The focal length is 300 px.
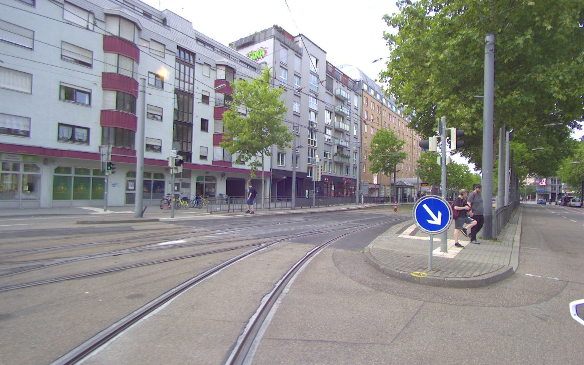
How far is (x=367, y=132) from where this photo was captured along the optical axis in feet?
217

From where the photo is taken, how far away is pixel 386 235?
415 inches

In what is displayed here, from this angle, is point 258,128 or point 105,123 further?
point 105,123

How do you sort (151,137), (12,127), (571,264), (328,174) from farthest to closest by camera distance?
(328,174) > (151,137) > (12,127) > (571,264)

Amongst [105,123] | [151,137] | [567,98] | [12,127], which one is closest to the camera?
[567,98]

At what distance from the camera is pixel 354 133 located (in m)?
61.2

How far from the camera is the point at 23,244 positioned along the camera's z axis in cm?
726

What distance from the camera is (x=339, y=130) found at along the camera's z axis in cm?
5468

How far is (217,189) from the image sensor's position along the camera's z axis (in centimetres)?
3225

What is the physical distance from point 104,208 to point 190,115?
43.0 feet

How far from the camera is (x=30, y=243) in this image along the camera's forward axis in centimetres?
731

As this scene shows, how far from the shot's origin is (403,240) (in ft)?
31.6

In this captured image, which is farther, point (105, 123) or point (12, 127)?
point (105, 123)

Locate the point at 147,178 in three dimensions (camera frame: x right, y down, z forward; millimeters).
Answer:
(-12802, -536, 26102)

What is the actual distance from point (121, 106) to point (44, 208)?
11.2 m

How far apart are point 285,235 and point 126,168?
20.2m

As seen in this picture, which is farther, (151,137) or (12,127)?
(151,137)

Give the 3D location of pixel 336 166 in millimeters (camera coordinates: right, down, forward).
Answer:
(7606, -3151, 54188)

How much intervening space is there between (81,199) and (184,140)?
10.0 meters

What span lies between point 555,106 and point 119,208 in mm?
24890

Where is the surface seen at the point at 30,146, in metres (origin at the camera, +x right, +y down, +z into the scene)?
(-16.52, -2.31, 18.76)

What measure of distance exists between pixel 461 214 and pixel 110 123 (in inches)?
963

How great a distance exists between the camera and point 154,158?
82.8ft
